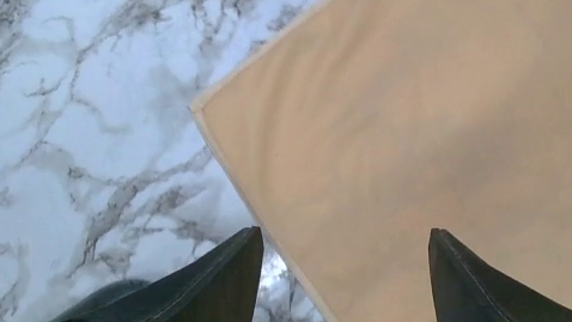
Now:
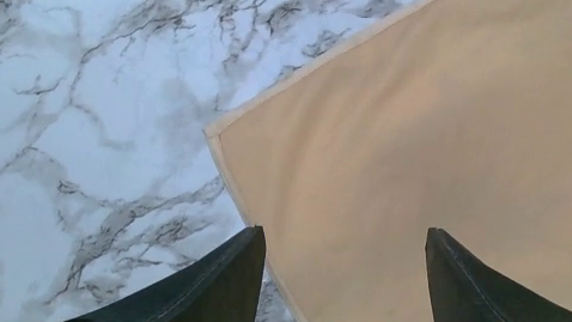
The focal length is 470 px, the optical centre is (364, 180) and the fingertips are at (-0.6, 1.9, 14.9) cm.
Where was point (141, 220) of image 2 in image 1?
[143, 194]
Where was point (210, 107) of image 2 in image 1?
[191, 86]
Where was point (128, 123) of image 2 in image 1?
[123, 110]
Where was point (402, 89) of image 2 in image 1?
[360, 47]
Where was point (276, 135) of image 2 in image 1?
[252, 103]
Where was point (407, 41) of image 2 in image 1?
[359, 4]
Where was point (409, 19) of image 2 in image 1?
out of view
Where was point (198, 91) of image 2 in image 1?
[180, 74]
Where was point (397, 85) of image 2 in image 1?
[355, 44]
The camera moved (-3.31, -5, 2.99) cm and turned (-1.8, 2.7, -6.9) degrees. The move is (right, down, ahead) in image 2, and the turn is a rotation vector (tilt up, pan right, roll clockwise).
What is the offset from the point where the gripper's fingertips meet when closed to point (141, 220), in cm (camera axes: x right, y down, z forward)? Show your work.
In image 1: (143, 194)
Lens distortion: small
Without the rotation = (143, 194) rotated by (1.8, -2.7, 6.9) degrees = (116, 151)
Parallax in y = 151 - 220 = -69 px
Pixels from centre = 151 - 180 = -29 px
Depth = (focal length · move down - pixels from centre · move ahead) / parallax = (470 · (-5) - (-29) · 2.99) / (-69) = (-2350 - (-86.71)) / (-69) = -2263.29 / (-69) = 32.8 cm
Right of the camera = (x - centre x) · depth / focal length = (141 - 364) · 32.8 / 470 = -15.6 cm
Down from the camera = (y - centre y) · depth / focal length = (220 - 180) · 32.8 / 470 = 2.8 cm
From the fingertips = (right, down, depth) - fingertips = (-15.6, 2.8, 32.8) - (-0.6, 1.9, 14.9) = (-15.0, 0.9, 17.9) cm
Is that point where the fingertips would close? no
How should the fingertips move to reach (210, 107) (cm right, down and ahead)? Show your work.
In image 1: (191, 86)
Lens distortion: small
Without the rotation = (191, 86) rotated by (1.8, -2.7, 6.9) degrees = (178, 47)
Parallax in y = 47 - 107 = -60 px
Pixels from centre = 47 - 180 = -133 px
Depth = (focal length · move down - pixels from centre · move ahead) / parallax = (470 · (-5) - (-133) · 2.99) / (-60) = (-2350 - (-397.67)) / (-60) = -1952.33 / (-60) = 32.5 cm
Right of the camera = (x - centre x) · depth / focal length = (210 - 364) · 32.5 / 470 = -10.6 cm
Down from the camera = (y - centre y) · depth / focal length = (107 - 180) · 32.5 / 470 = -5.0 cm
From the fingertips = (right, down, depth) - fingertips = (-10.6, -5.0, 32.5) - (-0.6, 1.9, 14.9) = (-10.0, -6.9, 17.6) cm
Is that point where the fingertips would close? no
